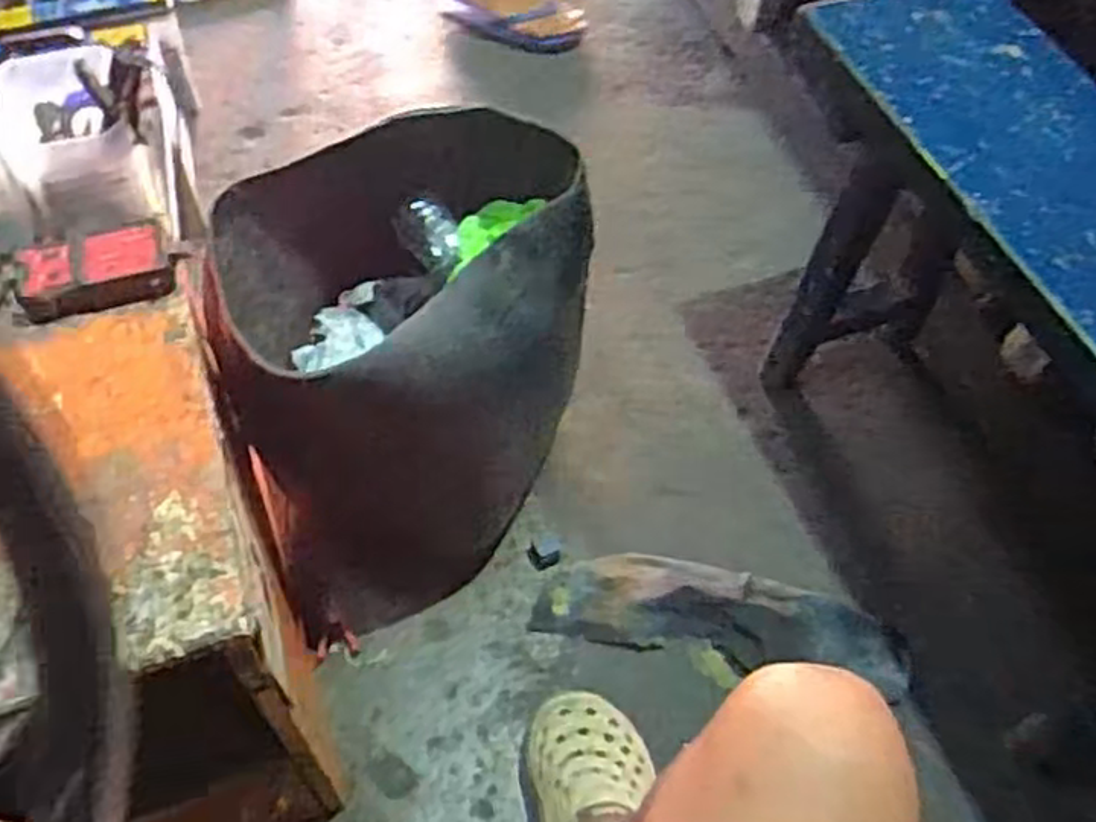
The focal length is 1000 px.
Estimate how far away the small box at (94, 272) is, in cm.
73.6
